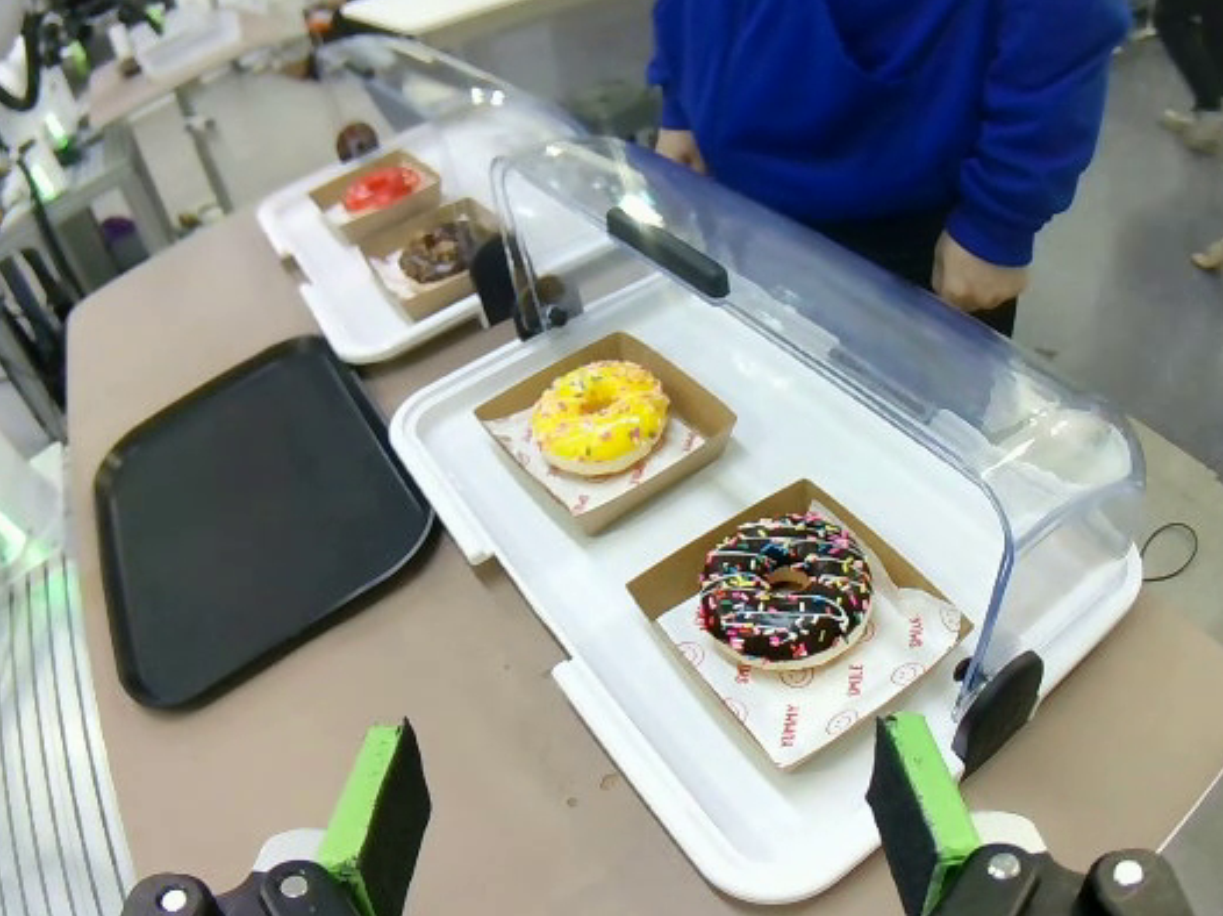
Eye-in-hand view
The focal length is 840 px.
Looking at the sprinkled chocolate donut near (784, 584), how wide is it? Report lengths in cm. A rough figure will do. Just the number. 9
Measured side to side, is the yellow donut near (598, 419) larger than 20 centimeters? no
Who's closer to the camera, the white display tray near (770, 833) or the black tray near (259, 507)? white display tray
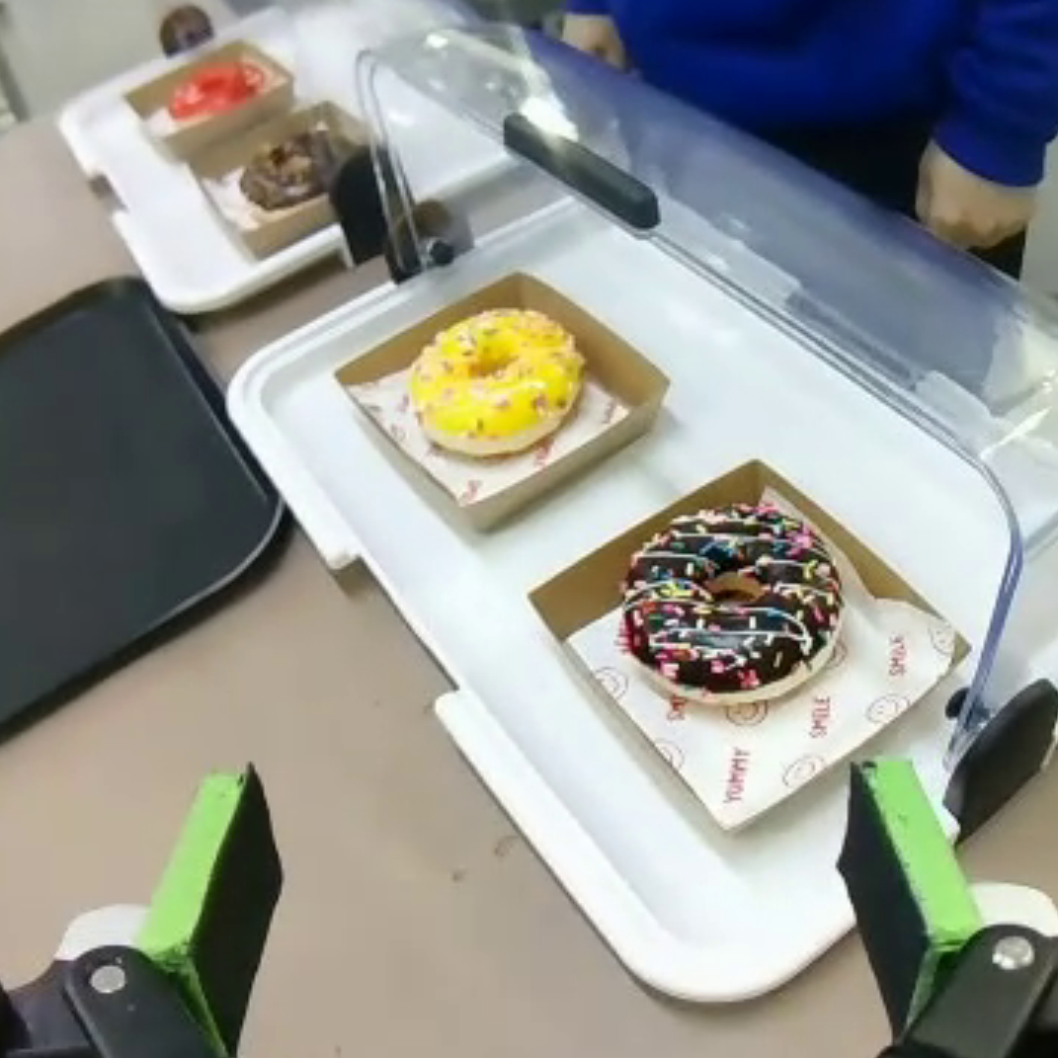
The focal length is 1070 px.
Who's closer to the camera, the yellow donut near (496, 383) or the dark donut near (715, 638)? dark donut
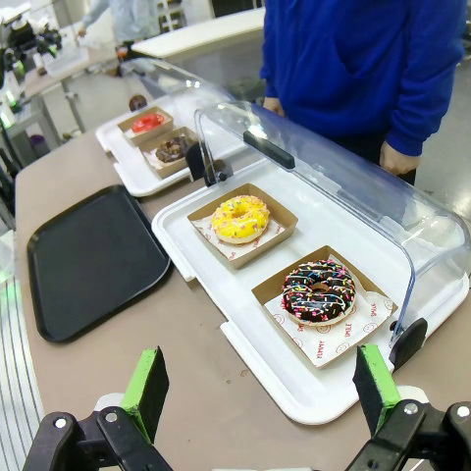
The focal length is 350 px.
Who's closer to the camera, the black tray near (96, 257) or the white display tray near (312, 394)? white display tray
